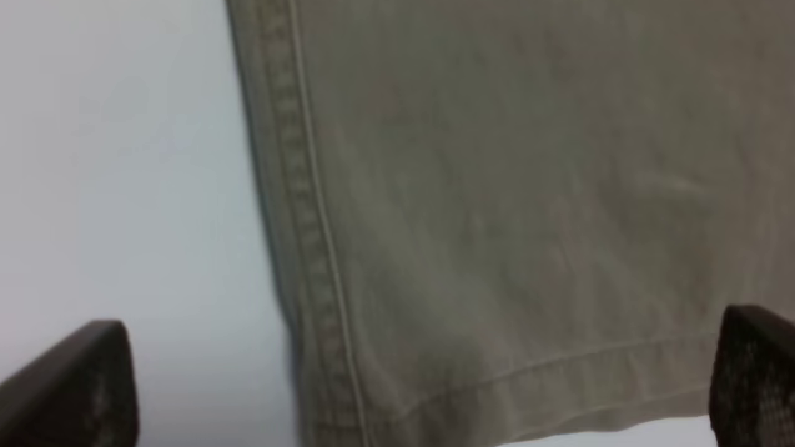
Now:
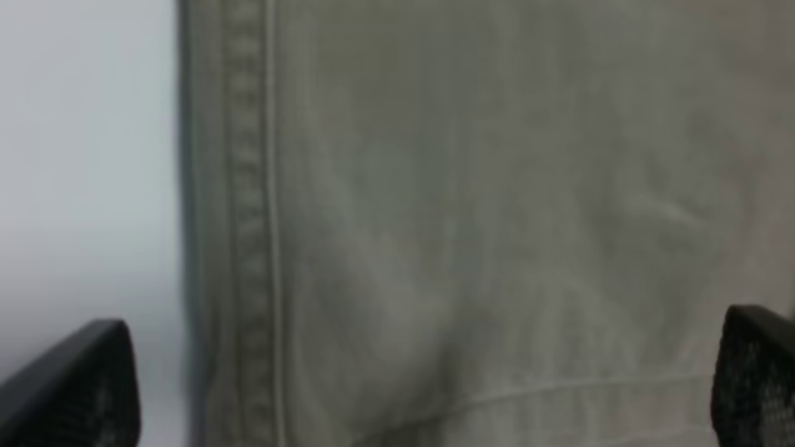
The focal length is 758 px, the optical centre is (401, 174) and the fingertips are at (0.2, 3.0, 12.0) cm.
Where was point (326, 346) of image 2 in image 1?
[384, 324]
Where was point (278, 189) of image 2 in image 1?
[327, 205]
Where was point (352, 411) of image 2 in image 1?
[414, 376]
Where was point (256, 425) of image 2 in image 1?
[339, 390]
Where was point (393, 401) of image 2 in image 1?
[449, 367]
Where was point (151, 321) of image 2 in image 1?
[251, 318]
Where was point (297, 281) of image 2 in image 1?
[352, 276]
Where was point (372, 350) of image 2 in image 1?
[423, 325]
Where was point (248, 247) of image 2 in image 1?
[312, 253]
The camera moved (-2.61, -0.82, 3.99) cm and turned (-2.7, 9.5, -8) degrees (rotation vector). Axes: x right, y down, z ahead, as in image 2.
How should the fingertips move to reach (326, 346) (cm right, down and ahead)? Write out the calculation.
In image 1: (384, 324)
Lens distortion: small
Corrected for the turn = (384, 324) rotated by (2.7, -9.5, 8) degrees = (239, 277)
Disparity in x = 239 − 326 = -87 px
Pixels from centre = 239 − 401 = -162 px
Depth = (focal length × move right − pixels from centre × move ahead) / disparity = (758 × (-2.61) − (-162) × 3.99) / (-87) = (-1978.38 − (-646.38)) / (-87) = -1332 / (-87) = 15.3 cm
Right of the camera = (x − centre x) × depth / focal length = (326 − 401) × 15.3 / 758 = -1.5 cm
Down from the camera = (y − centre y) × depth / focal length = (346 − 174) × 15.3 / 758 = 3.5 cm
From the fingertips = (right, down, depth) − fingertips = (-1.5, 3.5, 15.3) − (0.2, 3.0, 12.0) = (-1.7, 0.5, 3.3) cm
Between the fingers? no
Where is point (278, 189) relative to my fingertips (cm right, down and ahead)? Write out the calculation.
In image 1: (327, 205)
Lens distortion: small
Corrected for the turn = (327, 205) rotated by (2.7, -9.5, 8) degrees = (196, 150)
Disparity in x = 196 − 278 = -82 px
Pixels from centre = 196 − 401 = -205 px
Depth = (focal length × move right − pixels from centre × move ahead) / disparity = (758 × (-2.61) − (-205) × 3.99) / (-82) = (-1978.38 − (-817.95)) / (-82) = -1160.43 / (-82) = 14.2 cm
Right of the camera = (x − centre x) × depth / focal length = (278 − 401) × 14.2 / 758 = -2.3 cm
Down from the camera = (y − centre y) × depth / focal length = (189 − 174) × 14.2 / 758 = 0.3 cm
From the fingertips = (right, down, depth) − fingertips = (-2.3, 0.3, 14.2) − (0.2, 3.0, 12.0) = (-2.5, -2.7, 2.2) cm
Between the fingers? no
